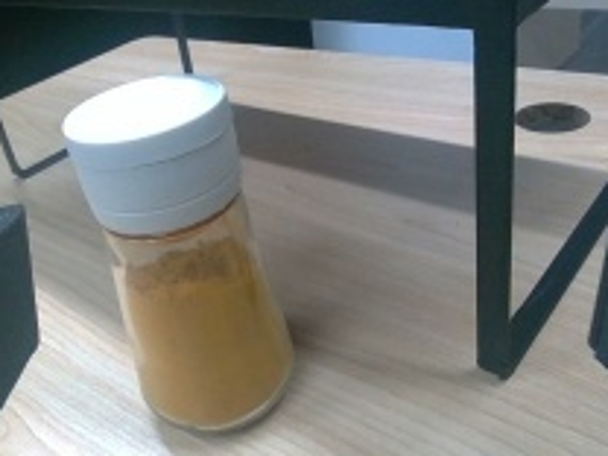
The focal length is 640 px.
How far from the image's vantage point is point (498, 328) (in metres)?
0.303

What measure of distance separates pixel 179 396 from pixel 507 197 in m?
0.171

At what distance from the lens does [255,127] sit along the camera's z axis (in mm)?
641

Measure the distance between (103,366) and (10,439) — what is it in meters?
0.063

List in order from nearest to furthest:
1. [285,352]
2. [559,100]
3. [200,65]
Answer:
[285,352] → [559,100] → [200,65]

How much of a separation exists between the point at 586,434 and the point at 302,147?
354 millimetres

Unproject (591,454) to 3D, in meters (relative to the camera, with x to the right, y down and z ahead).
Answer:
(0.121, 0.095, 0.284)

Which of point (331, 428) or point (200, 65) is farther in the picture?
point (200, 65)

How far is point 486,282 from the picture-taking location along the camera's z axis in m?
0.289

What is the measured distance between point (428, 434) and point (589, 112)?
36.6cm

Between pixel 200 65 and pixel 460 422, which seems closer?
pixel 460 422

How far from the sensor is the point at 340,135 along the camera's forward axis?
59.2 centimetres

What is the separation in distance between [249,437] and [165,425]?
0.152 ft

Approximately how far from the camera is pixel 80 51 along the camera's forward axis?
3.725ft

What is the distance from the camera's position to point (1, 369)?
0.085 m

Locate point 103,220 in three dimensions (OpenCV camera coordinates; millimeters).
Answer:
(-83, -3, 257)

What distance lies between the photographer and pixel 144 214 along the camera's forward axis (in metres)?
0.248

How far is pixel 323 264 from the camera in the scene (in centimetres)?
42.6

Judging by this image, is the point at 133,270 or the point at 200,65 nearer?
the point at 133,270

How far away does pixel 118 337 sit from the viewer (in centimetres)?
39.2

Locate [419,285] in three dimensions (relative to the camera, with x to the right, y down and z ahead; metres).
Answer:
(0.069, 0.034, 0.395)

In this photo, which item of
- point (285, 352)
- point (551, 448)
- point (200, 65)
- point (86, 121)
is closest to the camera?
point (86, 121)

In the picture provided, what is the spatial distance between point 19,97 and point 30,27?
263mm
